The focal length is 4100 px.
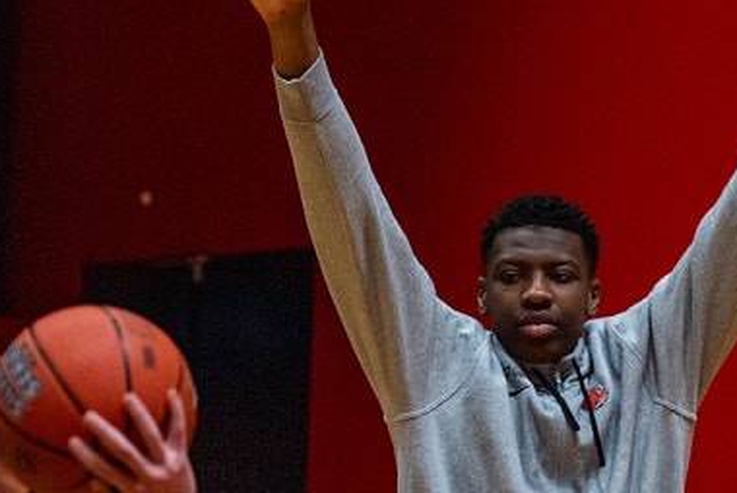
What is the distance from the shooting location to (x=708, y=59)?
12606 mm

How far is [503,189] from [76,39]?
4.78m

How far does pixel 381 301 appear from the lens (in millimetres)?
6372

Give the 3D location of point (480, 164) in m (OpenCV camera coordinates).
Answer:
(0.40, -0.29, 14.59)

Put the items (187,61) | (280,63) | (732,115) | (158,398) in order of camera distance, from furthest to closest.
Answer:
(187,61) > (732,115) > (280,63) > (158,398)

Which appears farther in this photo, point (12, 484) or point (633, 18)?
point (633, 18)

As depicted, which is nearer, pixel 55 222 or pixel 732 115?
pixel 732 115

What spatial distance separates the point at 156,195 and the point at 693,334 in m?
11.1

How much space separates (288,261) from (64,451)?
12.0 meters

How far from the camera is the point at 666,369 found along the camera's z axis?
667 cm

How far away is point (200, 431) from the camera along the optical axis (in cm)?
1764

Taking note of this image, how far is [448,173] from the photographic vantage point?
14898 millimetres

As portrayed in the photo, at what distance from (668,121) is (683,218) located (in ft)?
1.11

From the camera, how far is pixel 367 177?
628 cm

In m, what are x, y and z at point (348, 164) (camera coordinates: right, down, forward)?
(-0.03, -0.12, 6.22)

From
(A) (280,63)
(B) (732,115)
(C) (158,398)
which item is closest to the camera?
(C) (158,398)

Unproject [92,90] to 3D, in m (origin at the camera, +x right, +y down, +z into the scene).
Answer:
(-1.24, -0.70, 18.55)

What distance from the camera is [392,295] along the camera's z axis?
6.36m

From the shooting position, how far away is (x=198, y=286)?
1771cm

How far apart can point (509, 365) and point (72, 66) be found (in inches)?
483

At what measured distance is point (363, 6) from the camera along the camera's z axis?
15.8 meters

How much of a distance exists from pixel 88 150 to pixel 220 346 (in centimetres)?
149

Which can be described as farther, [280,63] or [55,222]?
[55,222]
